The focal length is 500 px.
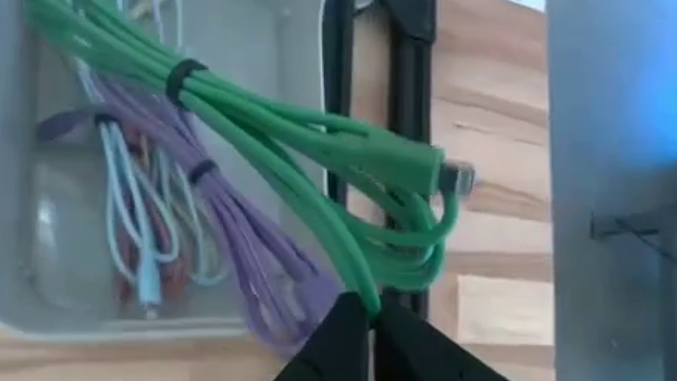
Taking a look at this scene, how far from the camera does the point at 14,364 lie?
0.218 meters

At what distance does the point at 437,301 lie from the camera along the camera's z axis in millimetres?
316

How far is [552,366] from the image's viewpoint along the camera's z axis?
1.124ft

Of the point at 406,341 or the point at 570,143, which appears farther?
the point at 570,143

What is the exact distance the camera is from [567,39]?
1.651 meters

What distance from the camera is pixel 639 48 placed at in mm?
1797

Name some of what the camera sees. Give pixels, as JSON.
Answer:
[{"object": "white bin", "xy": [3, 259]}, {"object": "green USB cable", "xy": [267, 126]}]

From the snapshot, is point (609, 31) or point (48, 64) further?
point (609, 31)

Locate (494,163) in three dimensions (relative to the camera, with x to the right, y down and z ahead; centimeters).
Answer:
(10.9, -1.9, 35.8)

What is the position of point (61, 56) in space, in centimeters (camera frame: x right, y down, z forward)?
(-13.9, -6.7, 25.0)

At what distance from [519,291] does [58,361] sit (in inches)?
11.15

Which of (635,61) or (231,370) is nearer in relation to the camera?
(231,370)

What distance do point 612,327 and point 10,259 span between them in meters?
1.611

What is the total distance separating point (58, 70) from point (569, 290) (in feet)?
4.784

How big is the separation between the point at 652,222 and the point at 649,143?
35.6cm

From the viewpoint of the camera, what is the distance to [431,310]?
1.026 feet

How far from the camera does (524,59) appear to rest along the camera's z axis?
389 mm

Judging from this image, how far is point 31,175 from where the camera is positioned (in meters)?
0.232
